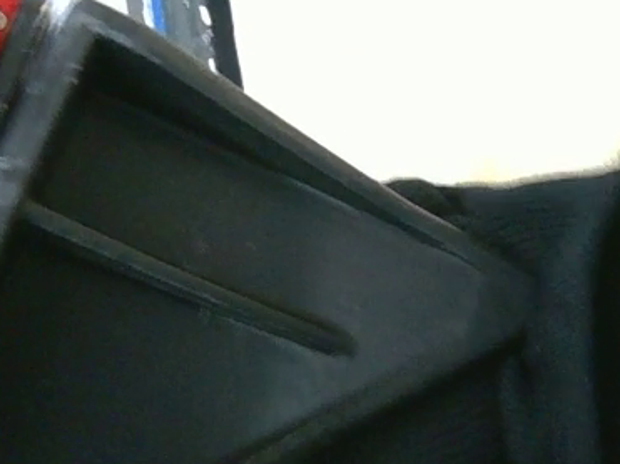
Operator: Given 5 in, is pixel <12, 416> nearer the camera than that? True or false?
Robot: True
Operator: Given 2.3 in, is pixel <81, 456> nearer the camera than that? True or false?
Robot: False
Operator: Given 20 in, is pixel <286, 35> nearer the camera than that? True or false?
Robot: True
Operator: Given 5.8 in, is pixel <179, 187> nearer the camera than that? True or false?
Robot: True
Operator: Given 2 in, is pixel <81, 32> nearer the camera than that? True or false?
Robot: False
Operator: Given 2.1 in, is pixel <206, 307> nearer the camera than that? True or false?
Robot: False
